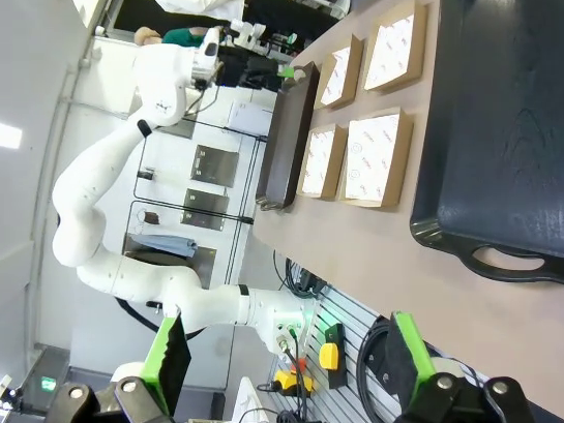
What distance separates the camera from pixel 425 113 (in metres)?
0.472

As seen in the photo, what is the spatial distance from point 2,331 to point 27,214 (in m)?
1.104

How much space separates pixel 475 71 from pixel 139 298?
0.873 meters

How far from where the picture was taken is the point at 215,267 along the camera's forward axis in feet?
13.598

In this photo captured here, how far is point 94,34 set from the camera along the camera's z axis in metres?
3.477

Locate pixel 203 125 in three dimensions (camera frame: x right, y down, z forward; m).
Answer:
(-0.857, -0.938, 3.969)

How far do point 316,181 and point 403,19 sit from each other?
1.167 feet

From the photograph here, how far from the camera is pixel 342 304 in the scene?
33.75 inches

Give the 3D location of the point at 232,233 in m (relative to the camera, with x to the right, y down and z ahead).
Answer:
(-0.556, 0.243, 4.180)

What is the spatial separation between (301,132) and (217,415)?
4.396 metres

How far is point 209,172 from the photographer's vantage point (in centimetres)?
403.9

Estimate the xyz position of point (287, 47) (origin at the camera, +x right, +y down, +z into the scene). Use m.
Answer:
(0.042, -1.331, 2.845)

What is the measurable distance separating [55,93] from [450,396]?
3842mm

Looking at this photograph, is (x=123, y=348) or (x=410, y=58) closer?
(x=410, y=58)

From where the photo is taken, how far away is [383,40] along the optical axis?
58.8 cm

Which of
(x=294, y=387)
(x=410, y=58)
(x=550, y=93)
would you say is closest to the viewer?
(x=550, y=93)

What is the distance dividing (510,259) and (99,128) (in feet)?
13.104

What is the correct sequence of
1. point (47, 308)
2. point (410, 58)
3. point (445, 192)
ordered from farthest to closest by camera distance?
point (47, 308) > point (410, 58) > point (445, 192)

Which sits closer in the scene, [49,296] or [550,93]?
[550,93]

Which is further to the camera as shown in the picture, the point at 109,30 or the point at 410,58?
the point at 109,30

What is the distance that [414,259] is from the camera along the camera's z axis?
0.442 meters

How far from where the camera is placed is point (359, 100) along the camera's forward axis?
2.178 feet

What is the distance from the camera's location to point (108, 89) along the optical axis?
359.1 centimetres
